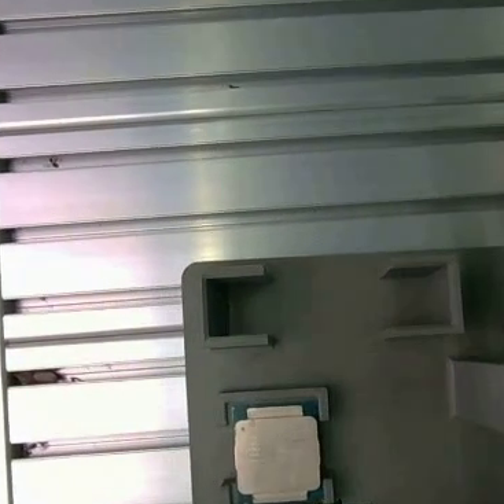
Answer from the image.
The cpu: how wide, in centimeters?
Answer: 4.4
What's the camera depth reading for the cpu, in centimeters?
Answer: 27.8
